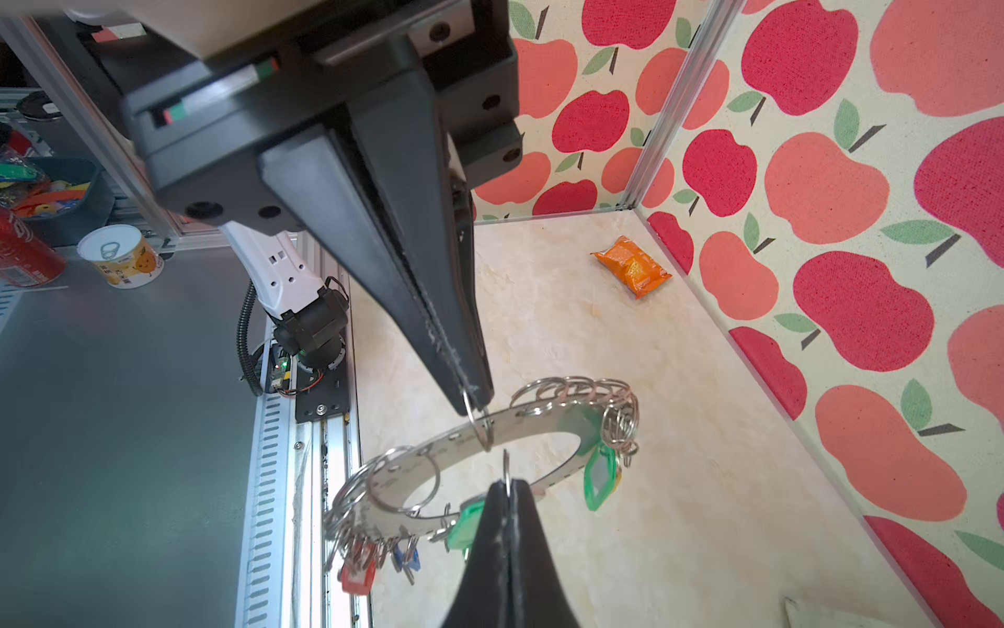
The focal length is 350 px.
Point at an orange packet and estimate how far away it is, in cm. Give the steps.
Position in the image: (629, 262)
Endpoints: (613, 245), (654, 288)
Size in pixels = sqrt((654 - 613)^2 + (288 - 245)^2) = 59 px
Physical size ≈ 12.0 cm
Distance = focal length * physical size / size in pixels = 350 * 12.0 / 59 = 71.2 cm
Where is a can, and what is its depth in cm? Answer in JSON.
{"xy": [113, 247], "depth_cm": 54.5}
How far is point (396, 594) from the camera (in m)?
0.41
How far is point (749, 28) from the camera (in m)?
0.64
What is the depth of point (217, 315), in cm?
57.2
